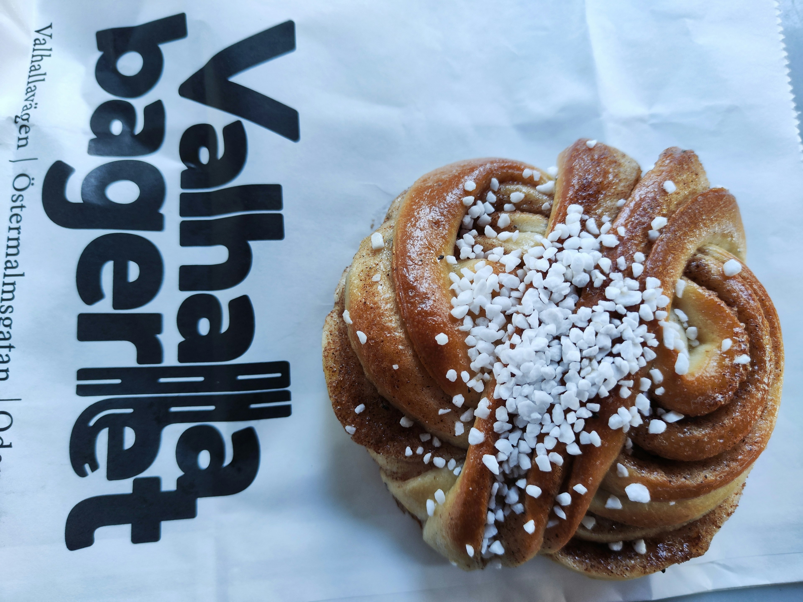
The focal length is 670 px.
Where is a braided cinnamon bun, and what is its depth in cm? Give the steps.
Pixel: (560, 358)
Opposite edges: (336, 303), (776, 412)
Span in pixels = √((776 - 336)² + (412 - 303)²) = 453 px
Actual span ≈ 11.0 cm
Depth = focal length · actual span / span in pixels = 670 · 11.0 / 453 = 16.3 cm
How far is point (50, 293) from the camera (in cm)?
21.1
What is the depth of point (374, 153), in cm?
23.0
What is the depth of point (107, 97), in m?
0.22
